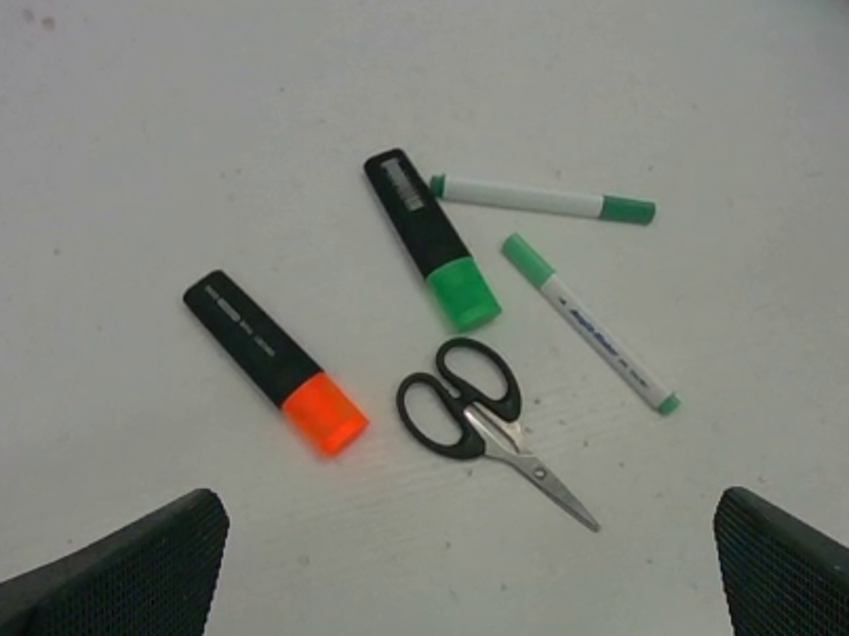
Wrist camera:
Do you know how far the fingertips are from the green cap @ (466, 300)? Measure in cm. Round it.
About 27 centimeters.
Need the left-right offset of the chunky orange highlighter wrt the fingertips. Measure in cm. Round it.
9 centimeters left.
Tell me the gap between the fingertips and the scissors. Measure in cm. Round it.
25 centimeters away.
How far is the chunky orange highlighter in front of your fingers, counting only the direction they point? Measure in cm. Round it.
Approximately 18 centimeters.
